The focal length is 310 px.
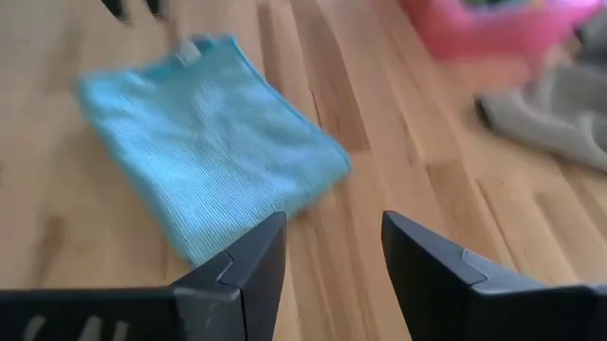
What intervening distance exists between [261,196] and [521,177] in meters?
0.234

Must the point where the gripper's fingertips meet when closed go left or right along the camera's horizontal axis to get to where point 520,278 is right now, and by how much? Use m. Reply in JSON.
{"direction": "right", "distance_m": 0.033}

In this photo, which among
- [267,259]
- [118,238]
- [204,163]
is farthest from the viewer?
[204,163]

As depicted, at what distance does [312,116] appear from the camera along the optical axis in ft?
0.963

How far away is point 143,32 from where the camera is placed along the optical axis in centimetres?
32.9

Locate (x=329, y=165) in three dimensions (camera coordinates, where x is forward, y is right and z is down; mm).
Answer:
(253, 18, -6)

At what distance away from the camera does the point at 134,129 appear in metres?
0.259

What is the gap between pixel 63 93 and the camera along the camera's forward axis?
279 mm

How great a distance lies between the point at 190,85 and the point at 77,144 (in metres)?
0.105

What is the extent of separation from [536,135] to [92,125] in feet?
1.307

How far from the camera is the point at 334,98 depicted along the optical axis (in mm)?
307

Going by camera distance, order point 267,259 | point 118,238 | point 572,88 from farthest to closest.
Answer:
1. point 572,88
2. point 118,238
3. point 267,259

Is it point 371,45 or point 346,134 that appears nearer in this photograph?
point 346,134

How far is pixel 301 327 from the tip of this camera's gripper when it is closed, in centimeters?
13.0

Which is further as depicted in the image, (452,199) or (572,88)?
(572,88)

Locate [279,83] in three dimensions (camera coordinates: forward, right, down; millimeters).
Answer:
(310, -28, -89)

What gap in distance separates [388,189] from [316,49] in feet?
0.581

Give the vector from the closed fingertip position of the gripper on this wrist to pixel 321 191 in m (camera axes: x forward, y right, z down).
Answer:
(0.141, 0.001, -0.004)

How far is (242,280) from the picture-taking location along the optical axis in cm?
6.1

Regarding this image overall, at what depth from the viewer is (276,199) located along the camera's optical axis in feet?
0.792

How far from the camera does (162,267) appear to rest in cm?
21.3

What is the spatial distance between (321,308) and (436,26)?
0.309 meters

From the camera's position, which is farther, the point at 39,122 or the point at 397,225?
the point at 39,122

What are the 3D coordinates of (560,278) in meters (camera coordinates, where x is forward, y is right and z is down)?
(0.240, 0.197, 0.082)

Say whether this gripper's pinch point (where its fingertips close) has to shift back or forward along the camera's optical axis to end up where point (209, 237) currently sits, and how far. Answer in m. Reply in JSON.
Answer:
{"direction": "forward", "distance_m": 0.114}

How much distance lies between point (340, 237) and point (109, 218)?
171 millimetres

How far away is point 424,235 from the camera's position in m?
0.085
